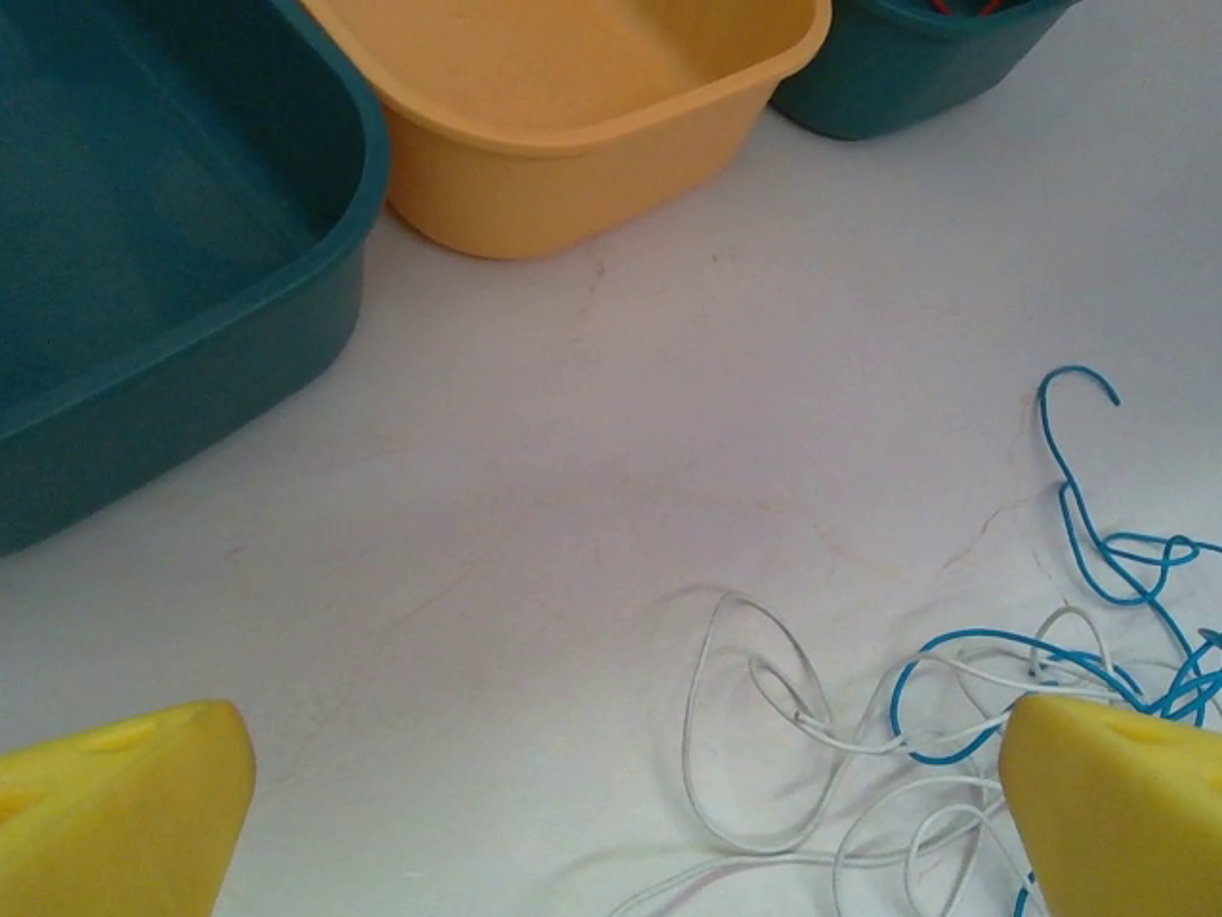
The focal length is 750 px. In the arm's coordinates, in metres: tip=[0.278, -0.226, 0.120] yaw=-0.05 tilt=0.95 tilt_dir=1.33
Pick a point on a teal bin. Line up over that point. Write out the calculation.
Teal bin: pixel (898, 62)
Going straight down, the gripper lands at: (518, 789)
Gap right in the image ~ 0.118 m
Gap up in the image ~ 0.236 m
Image right, in the arm's axes = (cos(yaw), sin(yaw)) = (cos(-0.05), sin(-0.05)) = (0.999, -0.050)
Image up, in the arm's axes = (-sin(yaw), cos(yaw)) = (0.050, 0.999)
Move = gap right * image right + gap up * image up = 0.118 * (0.999, -0.050) + 0.236 * (0.050, 0.999) = (0.130, 0.230) m
Target = tip + move = (0.278, -0.226) + (0.130, 0.230) = (0.408, 0.004) m
Length of the move = sqrt(0.130**2 + 0.230**2) = 0.264 m
Lined up before the move (within 0.02 m)? 0.264 >= 0.02, so no
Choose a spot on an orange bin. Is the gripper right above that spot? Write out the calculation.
Orange bin: pixel (587, 90)
Going straight down, the gripper lands at: (518, 789)
Gap right in the image ~ 0.013 m
Gap up in the image ~ 0.243 m
Image right, in the arm's axes = (cos(yaw), sin(yaw)) = (cos(-0.05), sin(-0.05)) = (0.999, -0.050)
Image up, in the arm's axes = (-sin(yaw), cos(yaw)) = (0.050, 0.999)
Move = gap right * image right + gap up * image up = 0.013 * (0.999, -0.050) + 0.243 * (0.050, 0.999) = (0.025, 0.242) m
Target = tip + move = (0.278, -0.226) + (0.025, 0.242) = (0.303, 0.016) m
Length of the move = sqrt(0.025**2 + 0.242**2) = 0.243 m
Lined up (within 0.02 m)? 0.243 >= 0.02, so no
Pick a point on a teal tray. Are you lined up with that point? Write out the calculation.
Teal tray: pixel (197, 151)
Going straight down, the gripper lands at: (518, 789)
Gap right in the image ~ -0.112 m
Gap up in the image ~ 0.182 m
Image right, in the arm's axes = (cos(yaw), sin(yaw)) = (cos(-0.05), sin(-0.05)) = (0.999, -0.050)
Image up, in the arm's axes = (-sin(yaw), cos(yaw)) = (0.050, 0.999)
Move = gap right * image right + gap up * image up = -0.112 * (0.999, -0.050) + 0.182 * (0.050, 0.999) = (-0.103, 0.187) m
Target = tip + move = (0.278, -0.226) + (-0.103, 0.187) = (0.175, -0.039) m
Length of the move = sqrt((-0.103)**2 + 0.187**2) = 0.213 m
Lined up (within 0.02 m)? 0.213 >= 0.02, so no
